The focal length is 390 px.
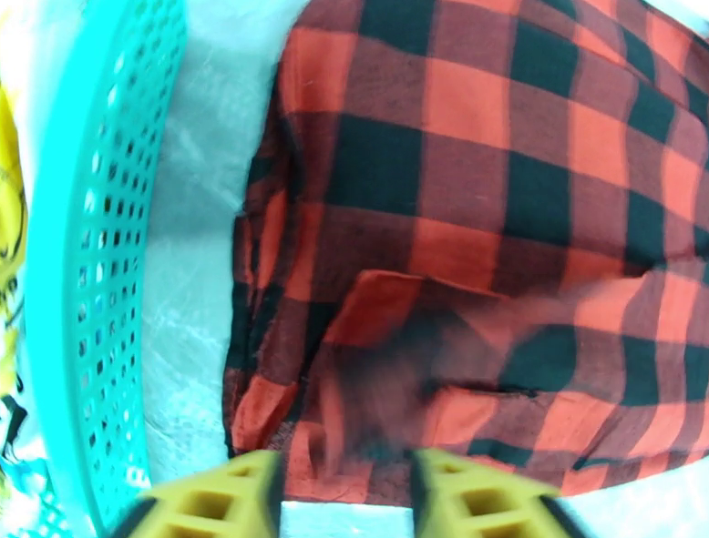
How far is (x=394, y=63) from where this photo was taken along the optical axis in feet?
0.504

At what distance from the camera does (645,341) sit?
0.569ft

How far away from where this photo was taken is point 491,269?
161 mm

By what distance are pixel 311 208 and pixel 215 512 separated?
0.117 metres

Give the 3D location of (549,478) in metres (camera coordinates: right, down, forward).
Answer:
(0.112, 0.118, 0.171)

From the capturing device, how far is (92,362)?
9.5cm

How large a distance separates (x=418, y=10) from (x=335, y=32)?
44 mm

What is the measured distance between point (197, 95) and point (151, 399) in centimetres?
15.1

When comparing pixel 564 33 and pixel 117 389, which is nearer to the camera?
pixel 117 389

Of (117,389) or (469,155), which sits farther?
(469,155)

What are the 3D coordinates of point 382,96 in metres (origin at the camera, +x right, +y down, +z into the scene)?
(0.012, -0.075, 0.155)

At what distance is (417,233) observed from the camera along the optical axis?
0.158 metres

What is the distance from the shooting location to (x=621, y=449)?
6.88 inches

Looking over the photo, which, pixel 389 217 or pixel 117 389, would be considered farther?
pixel 389 217

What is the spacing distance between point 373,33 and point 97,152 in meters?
0.127

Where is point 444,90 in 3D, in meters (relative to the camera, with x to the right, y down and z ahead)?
(0.041, -0.081, 0.158)

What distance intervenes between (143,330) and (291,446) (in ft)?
0.291

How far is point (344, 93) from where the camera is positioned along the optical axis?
0.152 m

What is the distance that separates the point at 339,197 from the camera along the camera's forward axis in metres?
0.154

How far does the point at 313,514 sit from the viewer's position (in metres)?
0.171

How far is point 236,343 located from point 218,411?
1.47 inches
